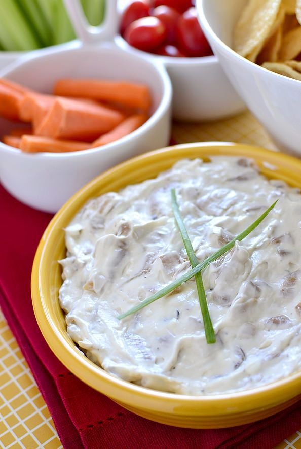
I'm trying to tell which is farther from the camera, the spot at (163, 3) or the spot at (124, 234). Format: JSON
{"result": "spot at (163, 3)"}
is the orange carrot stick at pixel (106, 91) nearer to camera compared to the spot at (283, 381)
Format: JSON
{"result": false}
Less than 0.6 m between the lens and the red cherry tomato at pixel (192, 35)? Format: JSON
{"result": true}
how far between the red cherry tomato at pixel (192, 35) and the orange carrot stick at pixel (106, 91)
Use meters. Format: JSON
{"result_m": 0.063}
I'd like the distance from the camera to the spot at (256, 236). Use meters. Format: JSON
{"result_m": 0.398}
